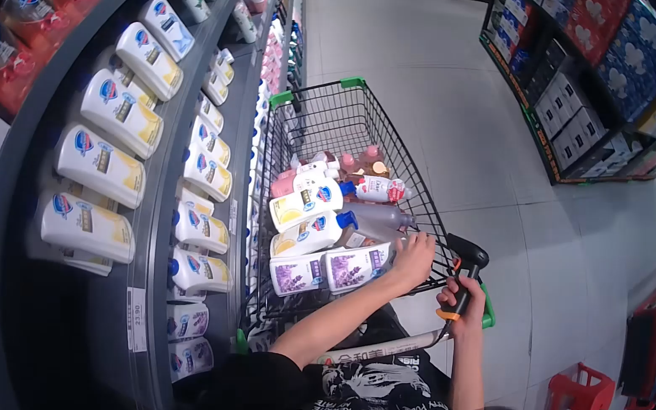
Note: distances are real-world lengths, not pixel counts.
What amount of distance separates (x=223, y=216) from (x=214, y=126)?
30.6cm

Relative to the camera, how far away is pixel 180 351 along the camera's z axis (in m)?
0.46

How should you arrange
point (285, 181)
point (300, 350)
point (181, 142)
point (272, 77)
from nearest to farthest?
1. point (300, 350)
2. point (181, 142)
3. point (285, 181)
4. point (272, 77)

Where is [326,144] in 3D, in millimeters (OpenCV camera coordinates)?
(-5, -259, 1093)

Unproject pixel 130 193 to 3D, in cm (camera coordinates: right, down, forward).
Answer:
(-32.5, -2.3, 33.6)

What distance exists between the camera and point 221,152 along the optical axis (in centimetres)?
72.7

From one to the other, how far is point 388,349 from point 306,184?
1.598 ft

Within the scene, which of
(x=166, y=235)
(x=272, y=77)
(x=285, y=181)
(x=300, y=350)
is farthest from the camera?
(x=272, y=77)

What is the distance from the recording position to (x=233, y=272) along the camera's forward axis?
2.123ft

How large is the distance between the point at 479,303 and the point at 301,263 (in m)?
0.41

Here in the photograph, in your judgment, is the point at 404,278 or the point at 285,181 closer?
the point at 404,278

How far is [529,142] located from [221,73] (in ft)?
6.37

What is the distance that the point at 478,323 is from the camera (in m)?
0.36

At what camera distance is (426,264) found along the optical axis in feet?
1.48

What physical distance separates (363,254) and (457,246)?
0.21 metres

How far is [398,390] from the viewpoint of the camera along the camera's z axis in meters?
0.29

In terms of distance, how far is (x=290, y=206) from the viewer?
70.5 centimetres

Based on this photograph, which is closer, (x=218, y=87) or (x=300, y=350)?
(x=300, y=350)

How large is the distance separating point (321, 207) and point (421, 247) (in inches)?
11.73

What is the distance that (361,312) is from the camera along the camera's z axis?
40.0 centimetres

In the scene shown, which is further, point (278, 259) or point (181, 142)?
point (278, 259)

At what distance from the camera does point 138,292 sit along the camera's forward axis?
1.012 feet

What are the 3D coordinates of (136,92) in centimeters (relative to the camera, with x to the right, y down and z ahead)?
(-40.6, -24.8, 40.1)
